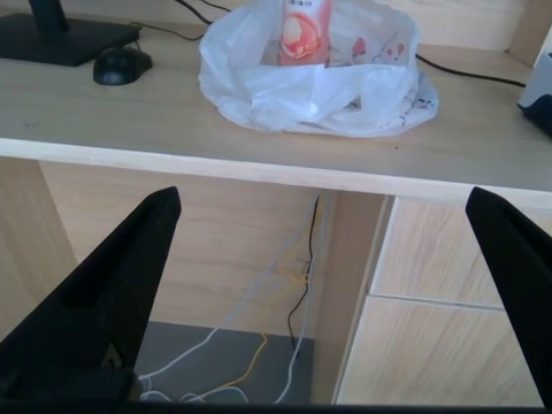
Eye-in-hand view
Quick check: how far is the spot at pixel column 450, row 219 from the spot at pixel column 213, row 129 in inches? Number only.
9.2
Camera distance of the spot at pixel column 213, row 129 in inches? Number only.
14.2
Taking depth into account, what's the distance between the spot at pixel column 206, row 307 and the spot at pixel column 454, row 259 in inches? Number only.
37.1
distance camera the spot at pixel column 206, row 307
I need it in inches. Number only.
46.0
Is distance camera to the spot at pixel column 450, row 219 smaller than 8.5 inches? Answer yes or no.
no
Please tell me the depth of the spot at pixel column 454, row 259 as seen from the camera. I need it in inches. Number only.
13.8
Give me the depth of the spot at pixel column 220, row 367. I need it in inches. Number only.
43.8
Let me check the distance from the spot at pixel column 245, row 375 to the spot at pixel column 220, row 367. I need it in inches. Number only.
3.2
